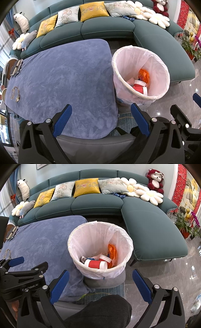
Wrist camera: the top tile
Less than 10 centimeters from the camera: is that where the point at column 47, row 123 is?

Yes.

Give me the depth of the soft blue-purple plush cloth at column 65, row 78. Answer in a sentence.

The z-distance from the camera to the soft blue-purple plush cloth at column 65, row 78 is 36.7 centimeters.

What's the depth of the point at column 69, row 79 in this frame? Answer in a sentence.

The estimated depth of the point at column 69, row 79 from the camera is 36.1 centimeters.

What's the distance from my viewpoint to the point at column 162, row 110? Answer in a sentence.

The distance between the lens and the point at column 162, row 110 is 62.1 centimeters.

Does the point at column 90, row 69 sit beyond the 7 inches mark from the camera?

Yes.

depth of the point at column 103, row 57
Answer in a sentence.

The distance from the camera to the point at column 103, row 57 is 40.8 centimeters.

